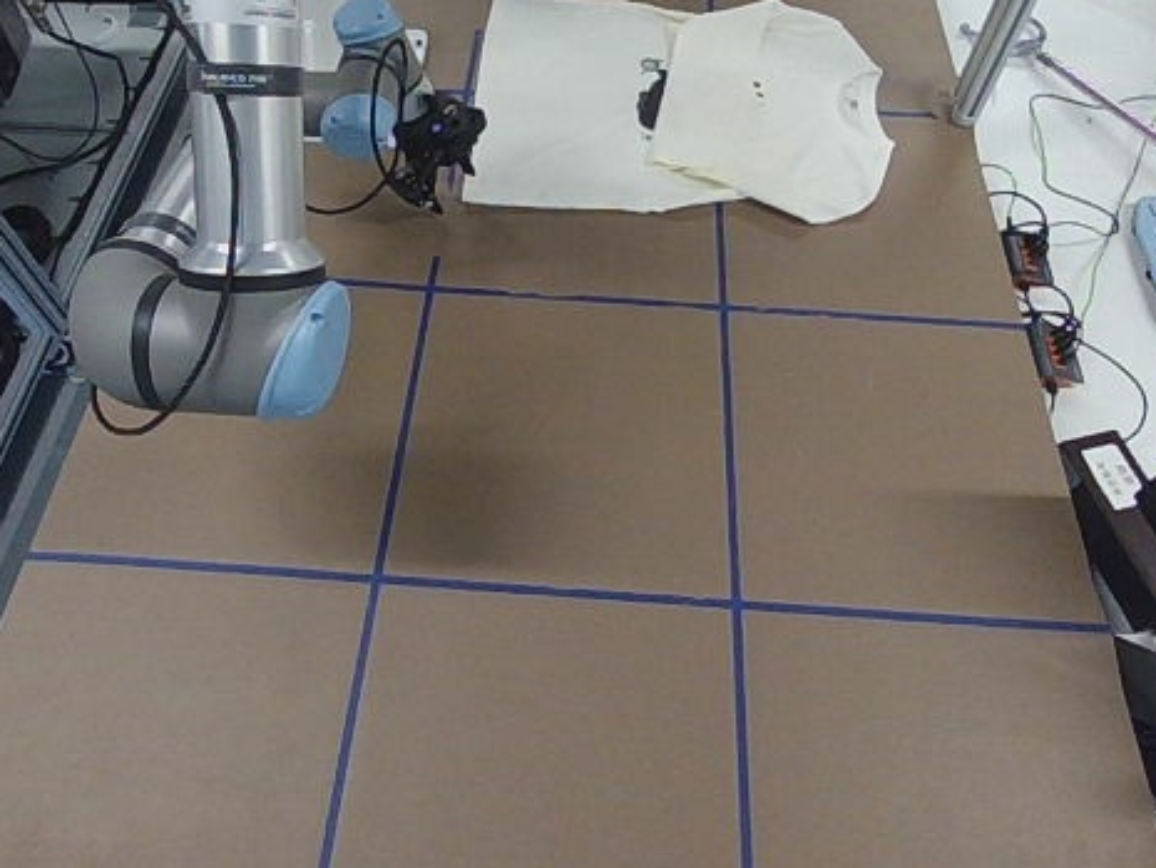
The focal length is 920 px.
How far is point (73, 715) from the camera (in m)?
0.942
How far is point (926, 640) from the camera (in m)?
0.987
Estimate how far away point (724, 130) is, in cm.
144.1
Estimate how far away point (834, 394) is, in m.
1.164
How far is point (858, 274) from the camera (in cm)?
127.7
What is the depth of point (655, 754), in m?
0.922
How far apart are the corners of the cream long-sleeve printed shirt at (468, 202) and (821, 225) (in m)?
0.511
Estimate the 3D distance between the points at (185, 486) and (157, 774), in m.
0.314
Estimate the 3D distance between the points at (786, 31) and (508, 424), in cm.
88.5
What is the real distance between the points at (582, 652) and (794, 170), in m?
0.785
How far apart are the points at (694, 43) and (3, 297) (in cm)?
153.8
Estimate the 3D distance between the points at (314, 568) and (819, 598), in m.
0.563
